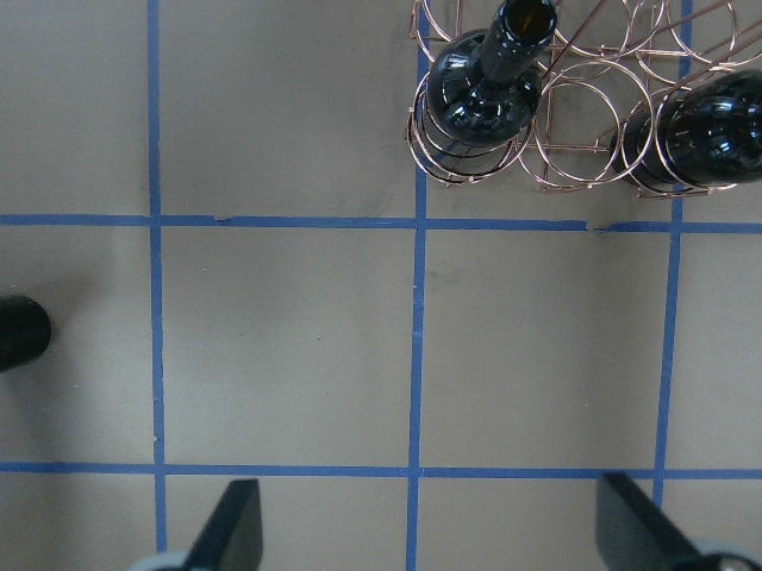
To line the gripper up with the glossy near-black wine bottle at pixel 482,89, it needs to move 4.5 cm right.
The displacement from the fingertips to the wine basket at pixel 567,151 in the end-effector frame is 15.5 cm right, 14.8 cm up and 35.7 cm forward.
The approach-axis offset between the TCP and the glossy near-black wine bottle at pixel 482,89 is 17.4 cm.
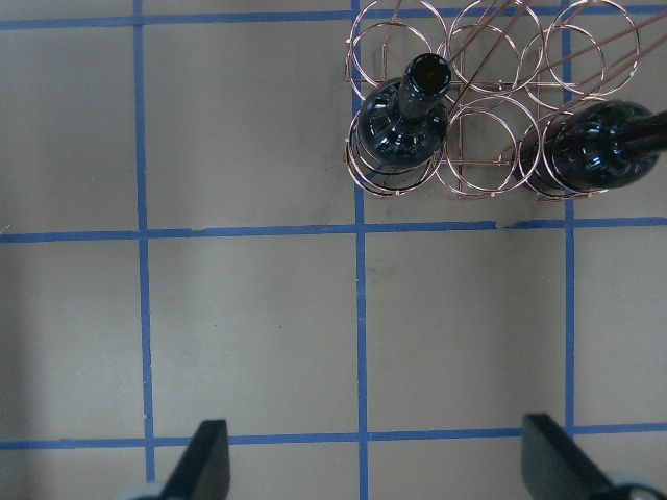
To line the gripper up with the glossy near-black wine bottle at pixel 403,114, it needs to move 3.5 cm right.
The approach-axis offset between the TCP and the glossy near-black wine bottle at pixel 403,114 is 19.2 cm.
